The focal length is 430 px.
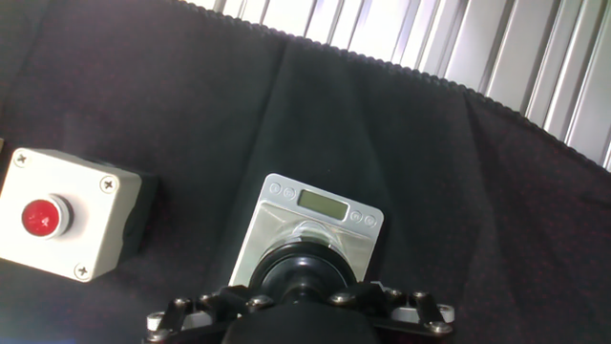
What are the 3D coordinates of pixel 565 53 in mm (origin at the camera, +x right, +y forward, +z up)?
(230, 387, 103)

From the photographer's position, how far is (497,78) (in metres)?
0.385

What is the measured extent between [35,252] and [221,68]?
0.199m

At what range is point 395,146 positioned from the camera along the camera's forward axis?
1.242ft

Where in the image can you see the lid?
(304,272)

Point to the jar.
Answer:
(309, 232)

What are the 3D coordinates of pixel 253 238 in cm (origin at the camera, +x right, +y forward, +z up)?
(-4.6, 36.4, -5.9)

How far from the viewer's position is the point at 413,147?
1.242ft

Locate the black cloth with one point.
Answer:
(410,172)

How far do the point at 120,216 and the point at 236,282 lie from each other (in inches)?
4.35

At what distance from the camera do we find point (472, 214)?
0.380 metres

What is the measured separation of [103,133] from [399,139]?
257 millimetres

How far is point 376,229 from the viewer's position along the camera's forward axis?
1.206 feet

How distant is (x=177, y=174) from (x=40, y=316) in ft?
0.548

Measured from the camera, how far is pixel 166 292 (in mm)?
373

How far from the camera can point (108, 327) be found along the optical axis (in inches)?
14.59

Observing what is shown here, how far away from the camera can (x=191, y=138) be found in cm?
37.6
